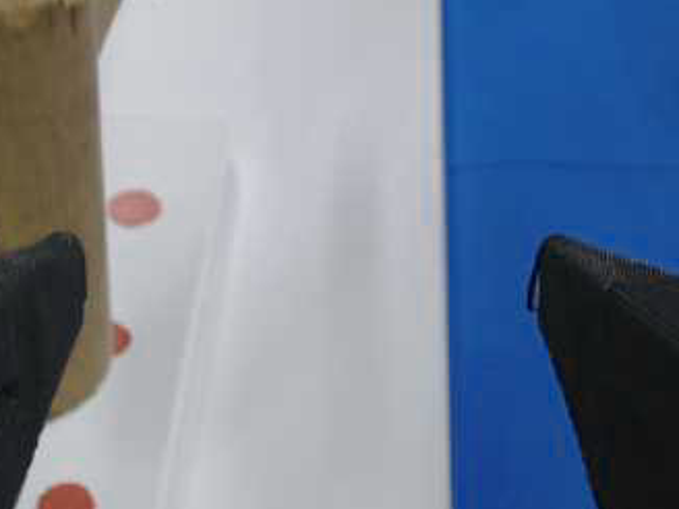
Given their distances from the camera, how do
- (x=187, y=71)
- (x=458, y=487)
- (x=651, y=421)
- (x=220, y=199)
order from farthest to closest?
(x=187, y=71), (x=220, y=199), (x=458, y=487), (x=651, y=421)

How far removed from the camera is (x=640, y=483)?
0.137 metres

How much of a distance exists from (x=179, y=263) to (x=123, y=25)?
0.542 ft

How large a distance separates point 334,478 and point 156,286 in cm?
8.8

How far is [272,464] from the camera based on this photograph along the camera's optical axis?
408 millimetres

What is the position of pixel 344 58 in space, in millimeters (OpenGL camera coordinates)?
(2, 82, -551)

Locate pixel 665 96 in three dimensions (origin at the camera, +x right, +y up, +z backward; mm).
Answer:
(134, 65, -545)

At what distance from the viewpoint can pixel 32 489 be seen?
0.378m

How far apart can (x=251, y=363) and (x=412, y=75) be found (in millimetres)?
164

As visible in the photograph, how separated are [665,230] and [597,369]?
360 millimetres

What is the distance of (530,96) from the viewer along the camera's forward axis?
54.2 centimetres

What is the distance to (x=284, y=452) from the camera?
412 millimetres

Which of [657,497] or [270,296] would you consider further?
[270,296]

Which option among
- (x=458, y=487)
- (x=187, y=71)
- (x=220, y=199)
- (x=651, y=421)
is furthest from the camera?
(x=187, y=71)

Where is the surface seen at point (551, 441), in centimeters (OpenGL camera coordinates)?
(6.7, -5.9, -42.1)

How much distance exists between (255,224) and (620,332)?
0.354 meters

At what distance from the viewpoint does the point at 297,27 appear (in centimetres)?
56.6

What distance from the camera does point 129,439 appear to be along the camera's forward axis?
0.391 metres

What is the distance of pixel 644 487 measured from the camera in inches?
5.38

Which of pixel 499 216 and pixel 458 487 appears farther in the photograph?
pixel 499 216

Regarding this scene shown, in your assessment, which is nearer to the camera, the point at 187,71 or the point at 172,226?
the point at 172,226

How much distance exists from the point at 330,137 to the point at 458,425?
0.142 m

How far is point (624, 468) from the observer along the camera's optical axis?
139mm
